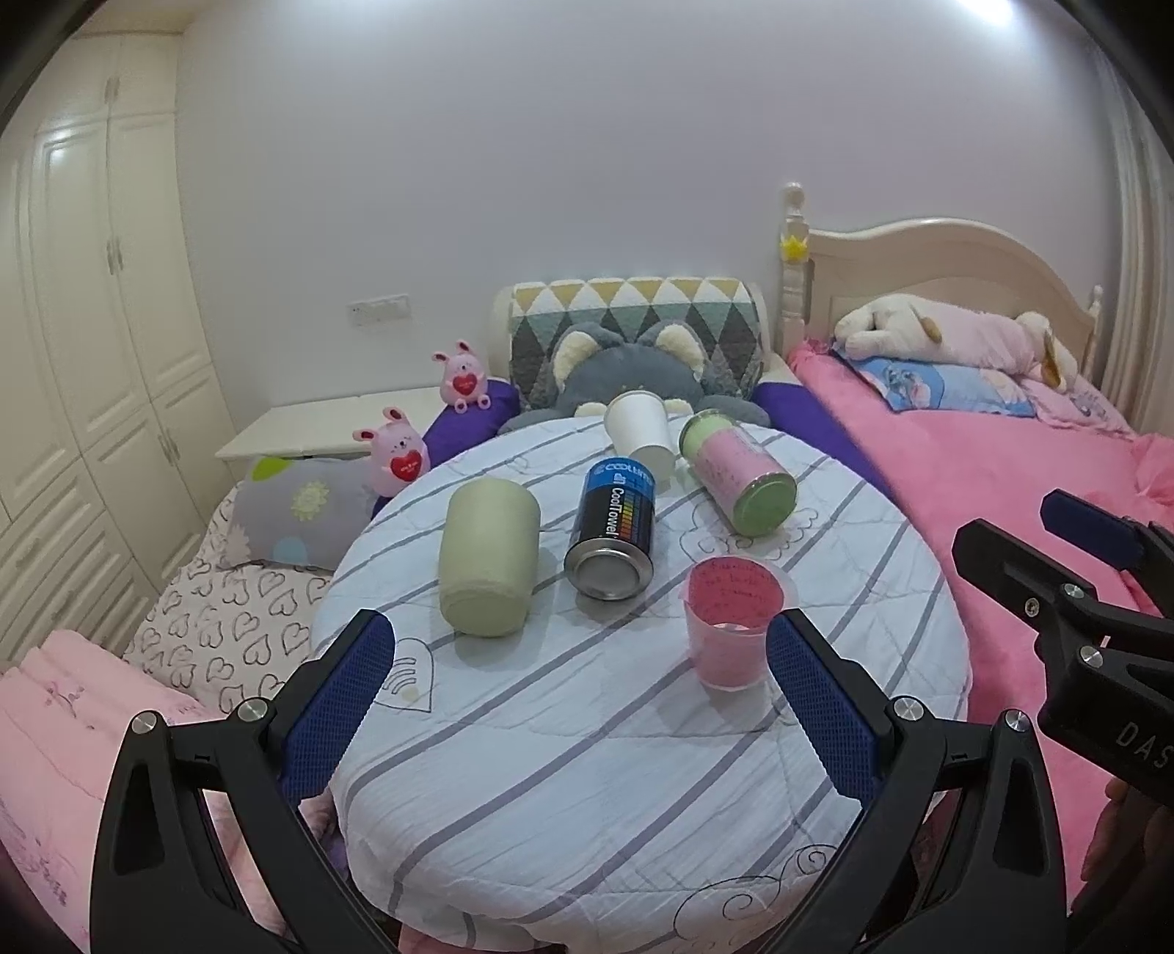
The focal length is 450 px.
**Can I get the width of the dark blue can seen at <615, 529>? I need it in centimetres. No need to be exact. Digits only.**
6

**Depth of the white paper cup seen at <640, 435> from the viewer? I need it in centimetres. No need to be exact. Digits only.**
44

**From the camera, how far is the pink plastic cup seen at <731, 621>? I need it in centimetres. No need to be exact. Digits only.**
25

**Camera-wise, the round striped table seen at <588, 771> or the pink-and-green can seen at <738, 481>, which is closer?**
round striped table

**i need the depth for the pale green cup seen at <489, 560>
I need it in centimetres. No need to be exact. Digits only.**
30

